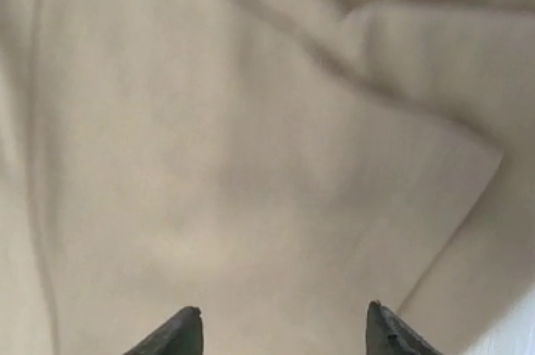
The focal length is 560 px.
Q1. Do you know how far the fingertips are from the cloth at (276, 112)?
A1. approx. 3.1 inches

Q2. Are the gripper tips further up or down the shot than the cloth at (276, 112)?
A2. down

